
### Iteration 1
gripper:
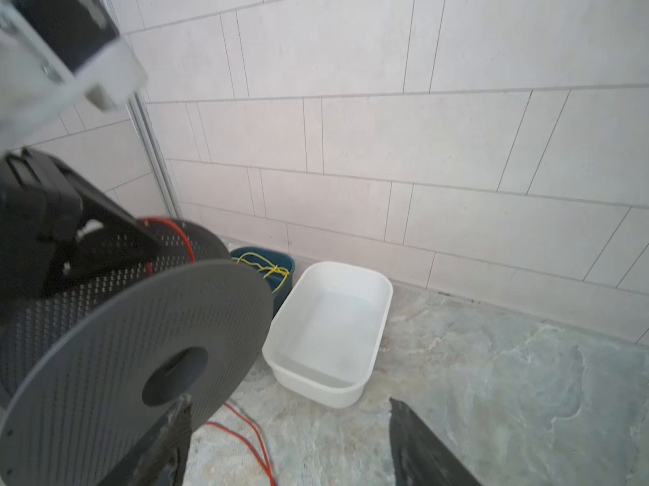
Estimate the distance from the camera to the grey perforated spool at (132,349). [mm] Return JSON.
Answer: {"answer_mm": 144}
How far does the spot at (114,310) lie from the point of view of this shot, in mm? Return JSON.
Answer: {"answer_mm": 127}
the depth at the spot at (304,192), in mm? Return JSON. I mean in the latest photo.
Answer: {"answer_mm": 615}
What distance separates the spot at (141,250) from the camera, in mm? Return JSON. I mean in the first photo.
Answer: {"answer_mm": 185}

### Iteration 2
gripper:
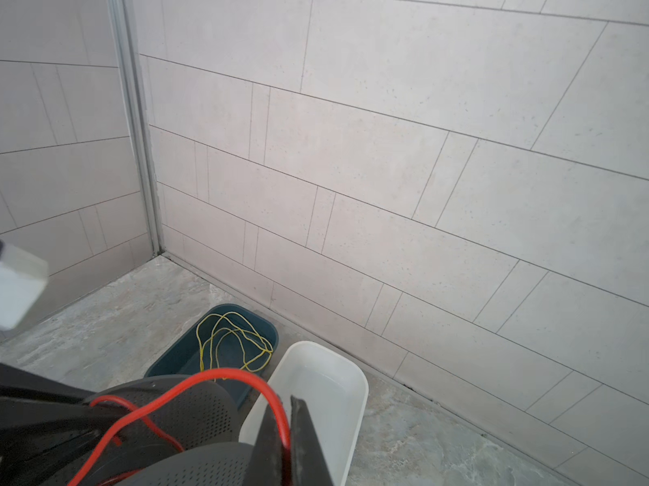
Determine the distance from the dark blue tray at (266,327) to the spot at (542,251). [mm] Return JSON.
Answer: {"answer_mm": 472}
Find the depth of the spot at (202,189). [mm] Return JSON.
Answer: {"answer_mm": 640}
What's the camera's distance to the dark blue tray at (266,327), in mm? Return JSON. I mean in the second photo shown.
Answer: {"answer_mm": 556}
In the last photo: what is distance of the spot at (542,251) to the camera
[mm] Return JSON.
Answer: {"answer_mm": 433}
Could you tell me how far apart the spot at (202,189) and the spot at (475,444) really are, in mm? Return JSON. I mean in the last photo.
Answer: {"answer_mm": 761}
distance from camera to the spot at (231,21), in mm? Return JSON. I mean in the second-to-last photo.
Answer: {"answer_mm": 499}
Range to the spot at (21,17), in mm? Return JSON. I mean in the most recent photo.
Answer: {"answer_mm": 405}
